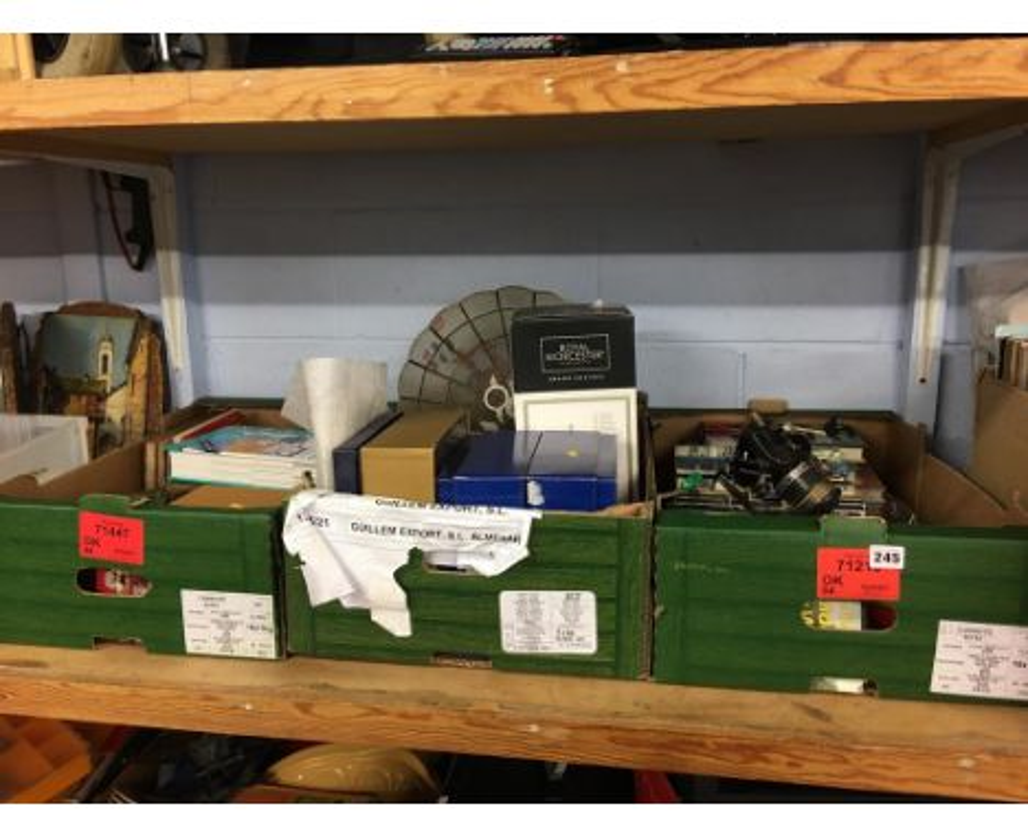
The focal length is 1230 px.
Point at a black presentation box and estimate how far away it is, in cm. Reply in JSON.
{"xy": [572, 348], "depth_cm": 145.8}
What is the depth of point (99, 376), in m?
1.89
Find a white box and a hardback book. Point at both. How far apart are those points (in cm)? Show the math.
White box: pixel (589, 418), depth: about 147.2 cm
Hardback book: pixel (244, 457), depth: about 152.1 cm
Gap in the image plane: about 42.5 cm
Depth gap = 152.1 - 147.2 = 4.9 cm
Distance = sqrt(gap in the image plane^2 + depth gap^2) = sqrt(42.5^2 + 4.9^2) = 42.8 cm
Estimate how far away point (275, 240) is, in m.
1.88
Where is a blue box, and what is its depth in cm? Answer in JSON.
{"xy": [534, 471], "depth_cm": 132.4}
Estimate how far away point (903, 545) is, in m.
1.25
